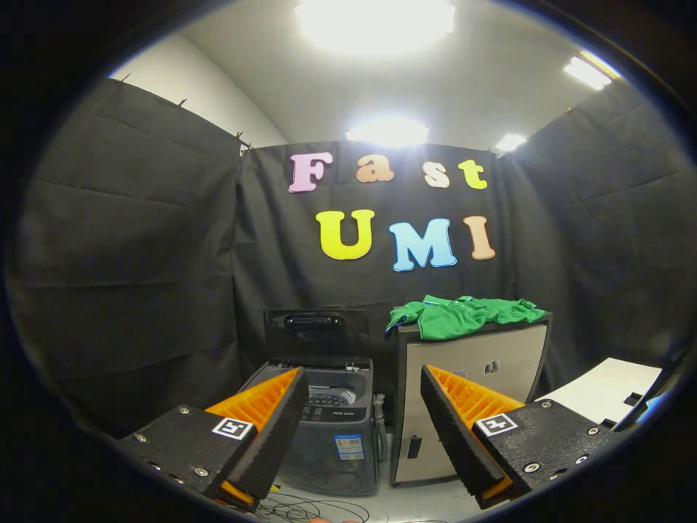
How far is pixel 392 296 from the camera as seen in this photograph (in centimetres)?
124.5

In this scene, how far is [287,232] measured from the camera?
4.094ft

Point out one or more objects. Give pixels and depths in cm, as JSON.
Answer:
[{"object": "pale cabinet", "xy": [477, 363], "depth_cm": 43.4}, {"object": "small grey top-loading washing machine", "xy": [339, 428], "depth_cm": 40.4}, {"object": "green garment", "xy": [464, 316], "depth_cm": 49.0}]

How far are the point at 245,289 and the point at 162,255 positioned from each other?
50.0 cm

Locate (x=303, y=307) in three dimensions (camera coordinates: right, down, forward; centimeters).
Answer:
(-23.5, 27.3, 120.5)

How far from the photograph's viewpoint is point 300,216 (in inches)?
50.47

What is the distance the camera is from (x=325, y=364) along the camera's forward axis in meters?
0.747

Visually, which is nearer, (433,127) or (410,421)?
(410,421)

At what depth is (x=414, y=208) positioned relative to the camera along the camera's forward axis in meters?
1.312

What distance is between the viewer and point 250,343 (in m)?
1.093

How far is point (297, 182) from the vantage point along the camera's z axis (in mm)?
1302

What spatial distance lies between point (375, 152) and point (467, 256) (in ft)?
3.076

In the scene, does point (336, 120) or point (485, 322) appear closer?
point (485, 322)

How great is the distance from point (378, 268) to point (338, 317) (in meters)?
0.602

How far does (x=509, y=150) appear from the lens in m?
1.270

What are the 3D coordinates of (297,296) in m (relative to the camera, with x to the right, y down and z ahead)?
(-0.270, 0.204, 1.215)

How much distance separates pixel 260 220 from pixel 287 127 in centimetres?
195.7

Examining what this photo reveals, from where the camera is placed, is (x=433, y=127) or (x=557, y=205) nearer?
(x=557, y=205)
